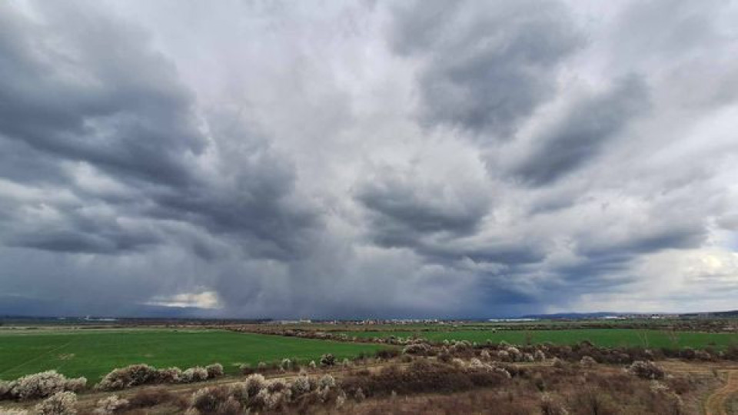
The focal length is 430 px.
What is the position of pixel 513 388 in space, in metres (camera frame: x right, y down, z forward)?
(13.08, 16.43, 39.16)

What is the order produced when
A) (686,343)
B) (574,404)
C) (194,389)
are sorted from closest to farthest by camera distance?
(574,404) < (194,389) < (686,343)

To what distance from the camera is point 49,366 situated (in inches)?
1754

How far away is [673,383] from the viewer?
130 ft

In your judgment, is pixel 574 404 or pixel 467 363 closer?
pixel 574 404

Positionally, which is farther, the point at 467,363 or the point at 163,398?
the point at 467,363

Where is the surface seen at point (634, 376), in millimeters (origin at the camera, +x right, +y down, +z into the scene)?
(26971, 17213, 43812)

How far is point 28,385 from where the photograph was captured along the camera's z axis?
31.1m

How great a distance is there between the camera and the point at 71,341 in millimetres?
79062

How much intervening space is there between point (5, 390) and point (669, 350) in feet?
256

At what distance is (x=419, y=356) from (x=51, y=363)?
142ft

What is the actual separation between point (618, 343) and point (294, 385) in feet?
225

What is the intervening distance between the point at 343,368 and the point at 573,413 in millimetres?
26891

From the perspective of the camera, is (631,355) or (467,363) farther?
(631,355)

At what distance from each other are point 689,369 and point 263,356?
5248 cm

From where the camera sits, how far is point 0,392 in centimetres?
3028

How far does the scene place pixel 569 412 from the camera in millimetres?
27109

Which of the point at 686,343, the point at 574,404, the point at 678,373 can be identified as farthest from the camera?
the point at 686,343

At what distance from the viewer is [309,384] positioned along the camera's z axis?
118 ft

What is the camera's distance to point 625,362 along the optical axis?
57.8 meters

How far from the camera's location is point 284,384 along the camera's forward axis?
3503cm

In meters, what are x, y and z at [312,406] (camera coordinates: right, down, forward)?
(-4.06, 14.28, 31.00)

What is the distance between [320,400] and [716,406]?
2831 centimetres
